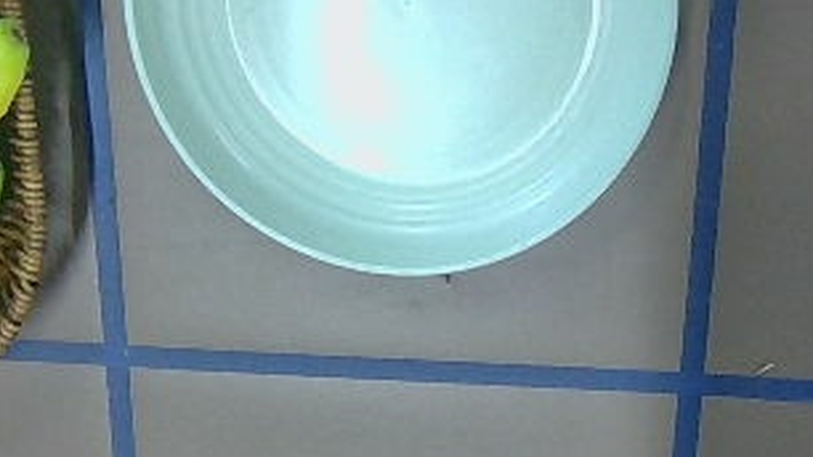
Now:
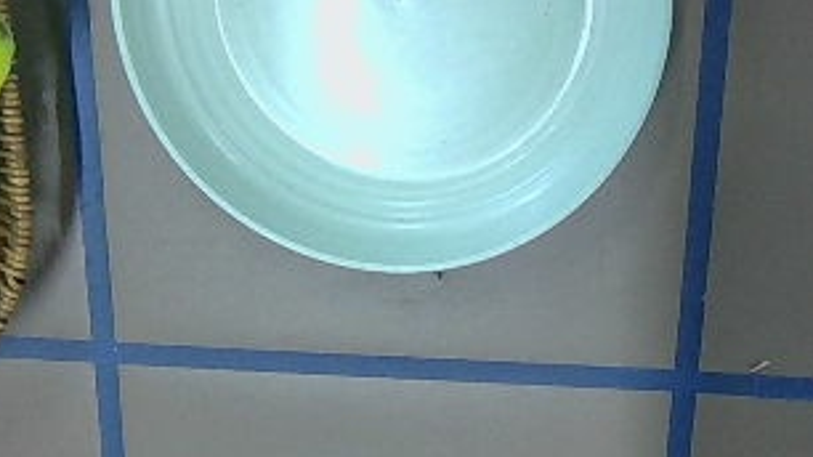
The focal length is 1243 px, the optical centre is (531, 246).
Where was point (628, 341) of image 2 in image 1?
[634, 343]
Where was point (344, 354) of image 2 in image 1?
[352, 356]
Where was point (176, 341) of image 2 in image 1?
[187, 343]
